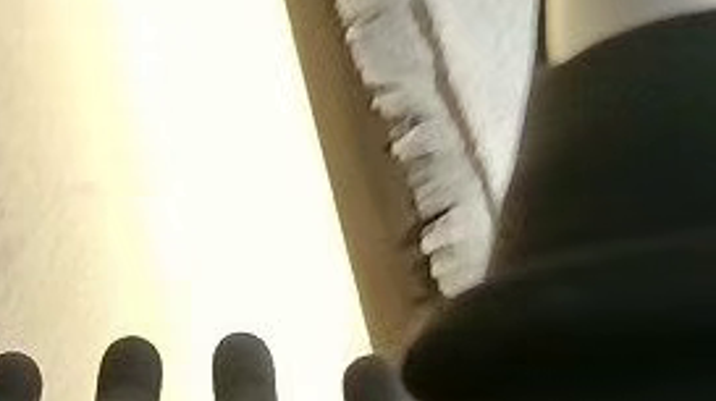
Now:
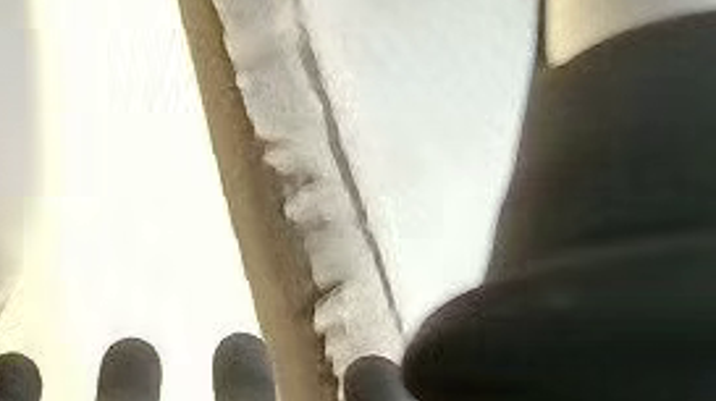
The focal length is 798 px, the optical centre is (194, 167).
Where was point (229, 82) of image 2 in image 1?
[332, 37]
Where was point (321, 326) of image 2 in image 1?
[428, 249]
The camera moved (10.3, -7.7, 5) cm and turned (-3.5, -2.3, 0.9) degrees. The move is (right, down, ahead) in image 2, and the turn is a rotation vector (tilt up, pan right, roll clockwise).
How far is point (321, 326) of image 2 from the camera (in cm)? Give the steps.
Same point in image 1: (428, 249)
Lens distortion: small
Corrected for the turn = (428, 249) rotated by (3.5, 2.3, -0.9) degrees = (463, 197)
Disparity in x = 463 - 321 = 142 px
Pixels from centre = 463 - 194 = 269 px
Depth = (focal length * move right - pixels from centre * move ahead) / disparity = (798 * 10.3 - 269 * 5) / 142 = (8219.4 - 1345) / 142 = 6874.4 / 142 = 48.4 cm
